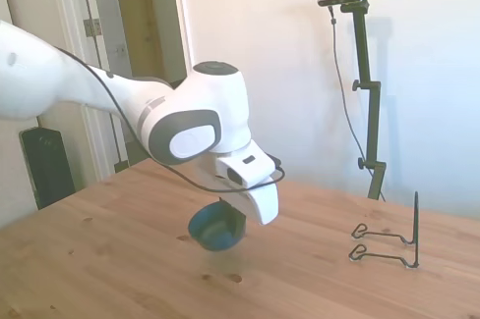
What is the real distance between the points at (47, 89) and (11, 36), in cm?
6.8
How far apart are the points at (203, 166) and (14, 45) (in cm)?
39.9
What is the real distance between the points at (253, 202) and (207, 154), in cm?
10.7
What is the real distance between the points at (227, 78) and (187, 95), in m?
0.064
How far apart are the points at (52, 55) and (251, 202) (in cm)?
36.9
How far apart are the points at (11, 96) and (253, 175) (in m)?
0.347
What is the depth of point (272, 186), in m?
0.609
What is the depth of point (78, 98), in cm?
56.8
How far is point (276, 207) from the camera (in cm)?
62.0
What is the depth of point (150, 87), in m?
0.623
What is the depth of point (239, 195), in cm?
64.2
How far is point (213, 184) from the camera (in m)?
0.702
